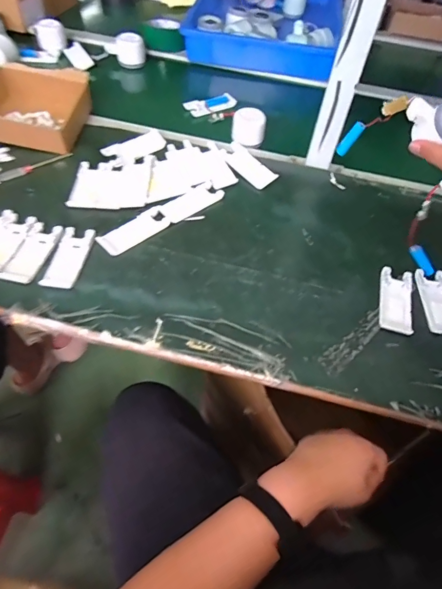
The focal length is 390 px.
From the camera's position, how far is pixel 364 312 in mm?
516

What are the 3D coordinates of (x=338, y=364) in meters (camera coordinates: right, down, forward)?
(0.141, 0.085, 0.469)

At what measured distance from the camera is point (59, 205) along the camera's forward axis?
1.947ft

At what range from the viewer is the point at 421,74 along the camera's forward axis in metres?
1.103

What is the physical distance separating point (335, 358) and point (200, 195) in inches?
12.96

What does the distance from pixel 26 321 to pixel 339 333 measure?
0.390m

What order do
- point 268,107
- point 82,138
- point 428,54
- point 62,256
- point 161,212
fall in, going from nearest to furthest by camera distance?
point 62,256, point 161,212, point 82,138, point 268,107, point 428,54

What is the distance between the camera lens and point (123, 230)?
57.1 cm

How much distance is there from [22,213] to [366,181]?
550 millimetres

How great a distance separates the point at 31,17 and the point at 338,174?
850 millimetres

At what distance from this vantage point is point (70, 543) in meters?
0.828

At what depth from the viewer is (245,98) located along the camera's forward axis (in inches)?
36.40

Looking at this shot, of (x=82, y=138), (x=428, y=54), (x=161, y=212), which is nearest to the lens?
(x=161, y=212)

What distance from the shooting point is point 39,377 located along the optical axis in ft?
3.638

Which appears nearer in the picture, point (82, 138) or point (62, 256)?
point (62, 256)

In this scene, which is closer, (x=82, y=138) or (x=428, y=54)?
(x=82, y=138)

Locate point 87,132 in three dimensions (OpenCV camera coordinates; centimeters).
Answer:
(-24.5, -29.7, 71.6)

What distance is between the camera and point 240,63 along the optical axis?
0.881 metres

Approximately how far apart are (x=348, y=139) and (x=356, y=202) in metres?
0.107

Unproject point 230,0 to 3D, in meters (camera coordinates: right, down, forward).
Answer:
(0.028, -0.854, 1.133)

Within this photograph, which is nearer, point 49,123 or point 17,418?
point 49,123

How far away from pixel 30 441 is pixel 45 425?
5.4 cm

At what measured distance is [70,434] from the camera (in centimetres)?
111.1
